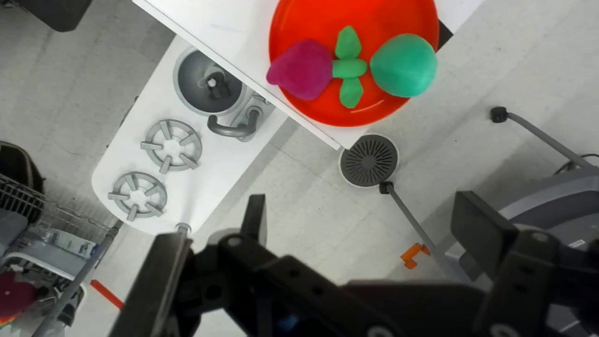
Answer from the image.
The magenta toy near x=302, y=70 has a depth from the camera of 0.353 m.
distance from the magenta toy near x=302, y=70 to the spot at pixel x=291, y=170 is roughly 1.014 m
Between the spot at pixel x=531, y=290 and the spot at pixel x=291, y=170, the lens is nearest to the spot at pixel x=531, y=290.
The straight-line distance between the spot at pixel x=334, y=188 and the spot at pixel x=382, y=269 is 0.506 m.
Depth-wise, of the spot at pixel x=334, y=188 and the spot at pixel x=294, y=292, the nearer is the spot at pixel x=294, y=292.
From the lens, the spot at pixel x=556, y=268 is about 0.097 m away.
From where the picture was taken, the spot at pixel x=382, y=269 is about 1.611 m away.
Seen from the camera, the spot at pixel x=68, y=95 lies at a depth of 1.192 m.
